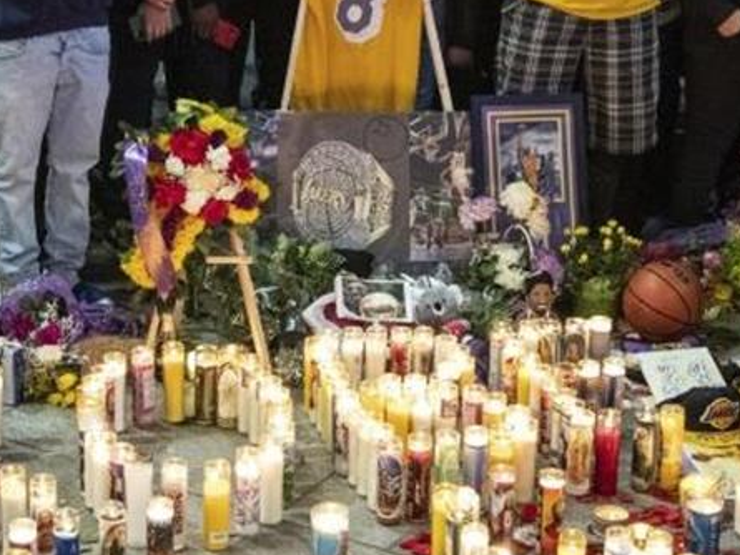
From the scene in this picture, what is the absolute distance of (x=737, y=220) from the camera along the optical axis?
21.2ft

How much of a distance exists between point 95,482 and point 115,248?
2.02 m

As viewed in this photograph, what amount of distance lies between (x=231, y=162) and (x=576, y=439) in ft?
4.55

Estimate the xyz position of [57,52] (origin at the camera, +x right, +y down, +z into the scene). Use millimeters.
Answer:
(-1058, -762, 5961)

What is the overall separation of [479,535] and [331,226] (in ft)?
7.59

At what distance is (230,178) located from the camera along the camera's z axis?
216 inches

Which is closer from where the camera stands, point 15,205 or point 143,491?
point 143,491

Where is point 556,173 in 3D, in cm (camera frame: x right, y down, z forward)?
(68, -38, 651)

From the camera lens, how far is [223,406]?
536cm

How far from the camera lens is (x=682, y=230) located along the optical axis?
6.79m

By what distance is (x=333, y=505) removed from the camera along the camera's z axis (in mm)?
4519

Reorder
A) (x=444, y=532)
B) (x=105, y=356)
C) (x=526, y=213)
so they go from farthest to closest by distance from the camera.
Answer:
1. (x=526, y=213)
2. (x=105, y=356)
3. (x=444, y=532)

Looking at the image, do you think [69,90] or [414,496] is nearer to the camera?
[414,496]

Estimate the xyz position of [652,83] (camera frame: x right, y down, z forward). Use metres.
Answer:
(1.03, -0.71, 6.53)

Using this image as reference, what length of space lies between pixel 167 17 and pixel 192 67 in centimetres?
59

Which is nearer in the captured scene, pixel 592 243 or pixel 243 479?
pixel 243 479

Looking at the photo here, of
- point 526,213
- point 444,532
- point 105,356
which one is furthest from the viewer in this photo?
point 526,213

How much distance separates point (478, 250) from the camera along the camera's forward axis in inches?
247

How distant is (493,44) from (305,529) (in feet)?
9.48

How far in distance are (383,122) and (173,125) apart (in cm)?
108

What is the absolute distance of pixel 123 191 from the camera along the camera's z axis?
22.8 ft

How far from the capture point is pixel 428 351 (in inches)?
216

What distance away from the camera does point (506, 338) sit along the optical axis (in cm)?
548
